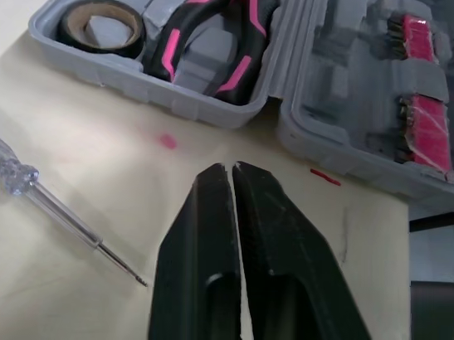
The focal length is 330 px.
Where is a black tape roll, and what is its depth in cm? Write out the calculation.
Position in the image: (75, 18)
Opposite edges: (60, 20), (144, 31)
Apparent span = sqrt((144 - 60)^2 + (31 - 20)^2) = 85 px
Real span: about 4.2 cm
Distance = focal length * real span / apparent span = 330 * 4.2 / 85 = 16.3 cm
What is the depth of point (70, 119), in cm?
14.8
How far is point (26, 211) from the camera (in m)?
0.12
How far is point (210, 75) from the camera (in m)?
0.17
